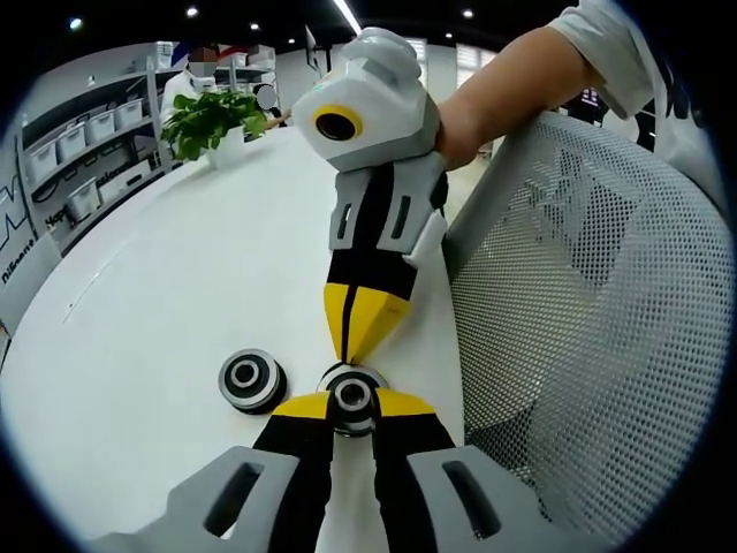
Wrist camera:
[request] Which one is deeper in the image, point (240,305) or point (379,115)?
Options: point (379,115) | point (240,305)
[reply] point (240,305)
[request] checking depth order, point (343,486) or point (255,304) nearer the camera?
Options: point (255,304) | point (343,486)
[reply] point (343,486)
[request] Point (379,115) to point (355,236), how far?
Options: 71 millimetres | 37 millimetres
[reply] 71 millimetres
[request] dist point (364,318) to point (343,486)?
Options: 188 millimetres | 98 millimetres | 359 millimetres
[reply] 98 millimetres
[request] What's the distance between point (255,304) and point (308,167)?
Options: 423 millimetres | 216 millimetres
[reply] 423 millimetres
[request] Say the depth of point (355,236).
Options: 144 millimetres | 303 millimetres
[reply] 144 millimetres
